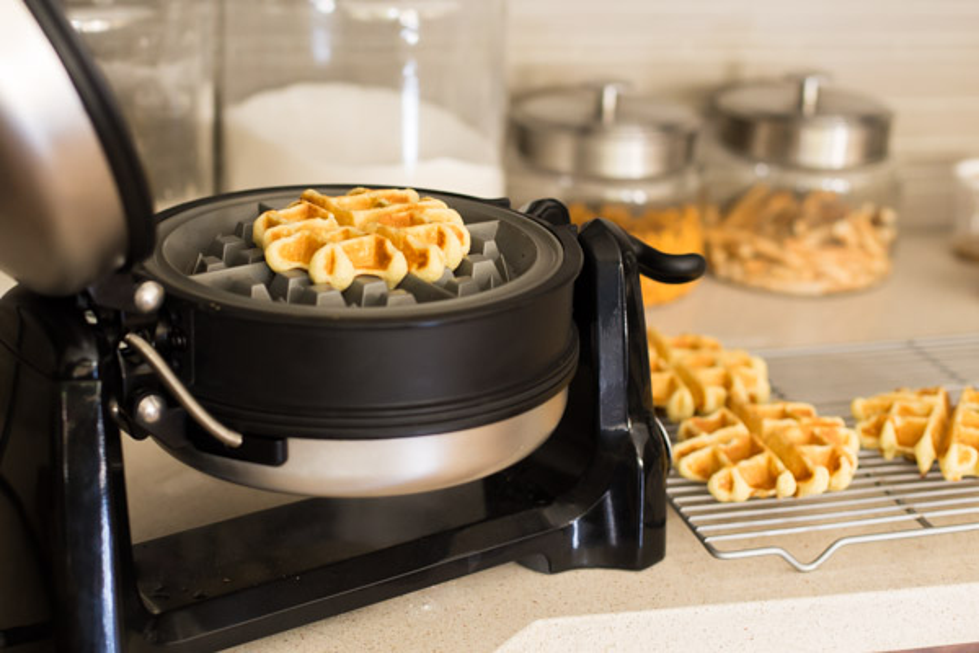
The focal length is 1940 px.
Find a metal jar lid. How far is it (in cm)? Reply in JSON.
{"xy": [602, 133], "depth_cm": 151.7}
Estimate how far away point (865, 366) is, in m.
1.408
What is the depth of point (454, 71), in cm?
150.5
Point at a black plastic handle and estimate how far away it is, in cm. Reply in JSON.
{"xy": [630, 244], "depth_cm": 110.7}
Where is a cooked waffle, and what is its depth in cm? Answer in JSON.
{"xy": [364, 235], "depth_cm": 103.6}
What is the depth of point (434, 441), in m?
0.981
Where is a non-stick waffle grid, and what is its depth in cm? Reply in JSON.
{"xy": [363, 293], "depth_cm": 100.0}
